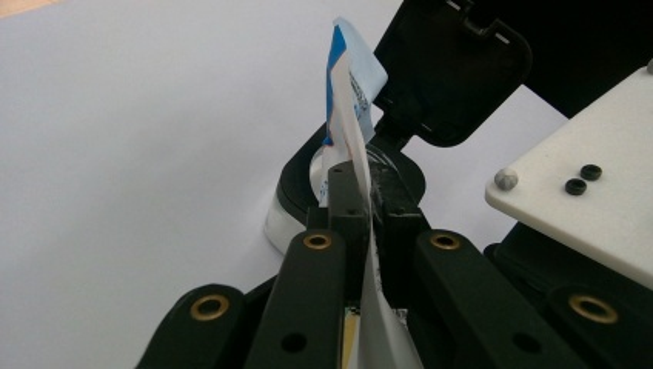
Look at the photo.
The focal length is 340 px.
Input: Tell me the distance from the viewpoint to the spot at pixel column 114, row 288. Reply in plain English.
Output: It's 8.0 inches away.
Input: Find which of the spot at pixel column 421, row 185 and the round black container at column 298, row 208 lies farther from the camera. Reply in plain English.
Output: The spot at pixel column 421, row 185 is further away.
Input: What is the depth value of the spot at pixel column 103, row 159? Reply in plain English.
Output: 9.3 inches, roughly.
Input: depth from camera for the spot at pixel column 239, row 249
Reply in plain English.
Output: It's about 9.2 inches away.
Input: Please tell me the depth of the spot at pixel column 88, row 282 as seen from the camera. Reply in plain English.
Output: 7.9 inches, roughly.
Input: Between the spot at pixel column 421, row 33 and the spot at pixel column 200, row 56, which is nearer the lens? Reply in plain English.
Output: The spot at pixel column 421, row 33 is nearer.
